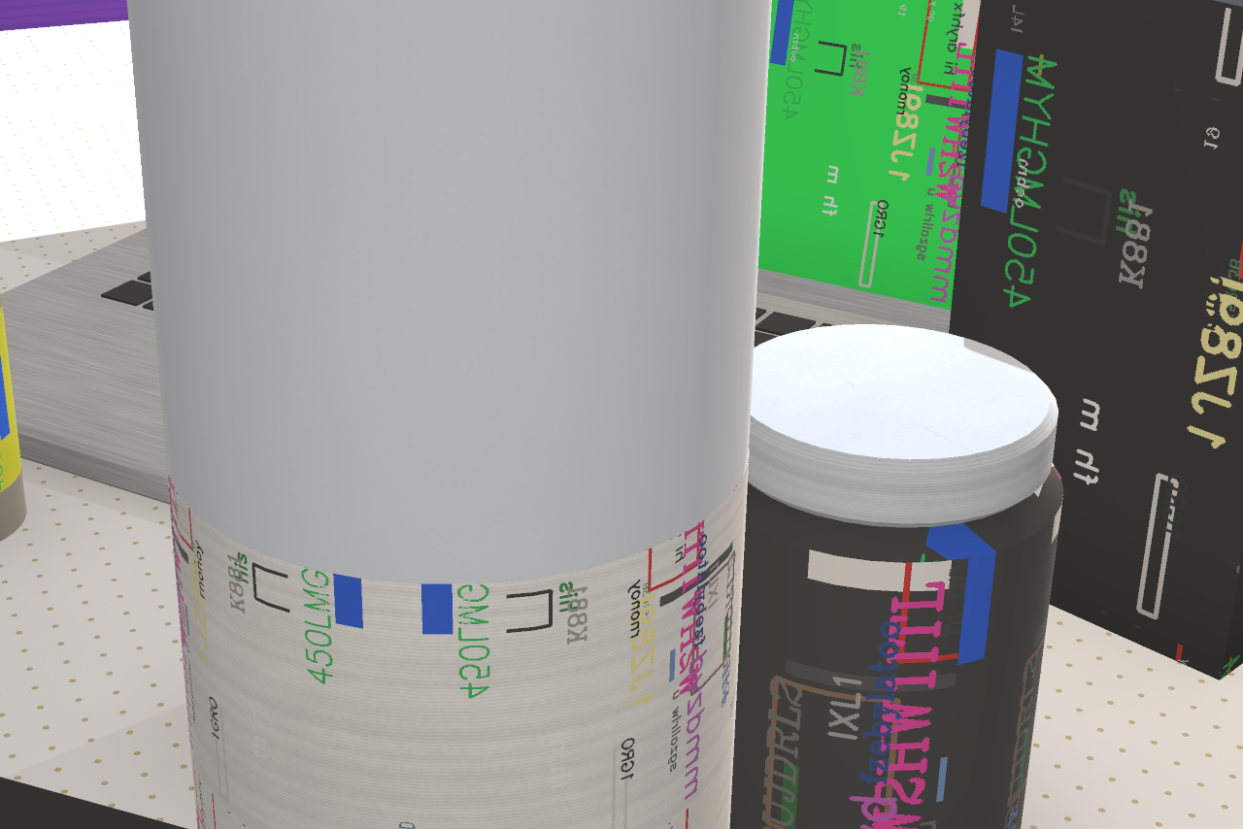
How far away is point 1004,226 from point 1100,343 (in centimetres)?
4.0

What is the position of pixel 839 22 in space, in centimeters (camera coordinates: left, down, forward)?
(-7.5, -13.4, 71.1)

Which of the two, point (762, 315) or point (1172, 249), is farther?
point (762, 315)

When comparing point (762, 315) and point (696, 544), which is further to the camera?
point (762, 315)

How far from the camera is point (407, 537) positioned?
274 millimetres

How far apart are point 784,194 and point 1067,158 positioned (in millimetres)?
214

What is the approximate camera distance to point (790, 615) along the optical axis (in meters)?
0.415

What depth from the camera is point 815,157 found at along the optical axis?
72.5cm

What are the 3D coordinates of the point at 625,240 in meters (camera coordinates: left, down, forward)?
(-0.001, -0.022, 0.264)

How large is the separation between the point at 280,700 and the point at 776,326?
1.444 feet

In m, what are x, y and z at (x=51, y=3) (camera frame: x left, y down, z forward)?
(0.297, -0.214, 1.081)

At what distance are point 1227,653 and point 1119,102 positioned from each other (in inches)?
5.77

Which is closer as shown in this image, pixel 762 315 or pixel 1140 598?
pixel 1140 598

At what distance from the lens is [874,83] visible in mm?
709

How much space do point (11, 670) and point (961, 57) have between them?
0.364 metres

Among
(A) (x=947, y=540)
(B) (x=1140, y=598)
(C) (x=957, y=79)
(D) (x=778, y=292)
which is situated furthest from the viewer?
(D) (x=778, y=292)

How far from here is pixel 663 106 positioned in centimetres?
25.9

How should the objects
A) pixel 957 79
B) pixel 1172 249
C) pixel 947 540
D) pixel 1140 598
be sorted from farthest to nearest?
pixel 957 79 > pixel 1140 598 > pixel 1172 249 > pixel 947 540

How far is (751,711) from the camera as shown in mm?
431

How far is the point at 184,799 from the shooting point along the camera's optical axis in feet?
1.603

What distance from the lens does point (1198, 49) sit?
1.613ft

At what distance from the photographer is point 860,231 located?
72.2 cm

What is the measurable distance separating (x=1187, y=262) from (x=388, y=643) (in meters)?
0.294
